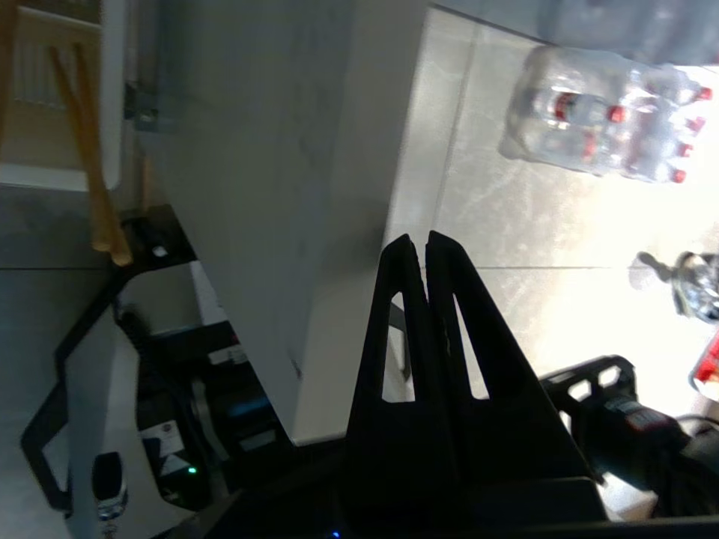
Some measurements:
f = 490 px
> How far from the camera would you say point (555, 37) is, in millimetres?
997mm
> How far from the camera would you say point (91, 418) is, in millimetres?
662mm
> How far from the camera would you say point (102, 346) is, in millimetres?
631mm
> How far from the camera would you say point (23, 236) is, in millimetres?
771mm
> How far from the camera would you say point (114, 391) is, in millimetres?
650mm
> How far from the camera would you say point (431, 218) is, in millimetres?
1113mm
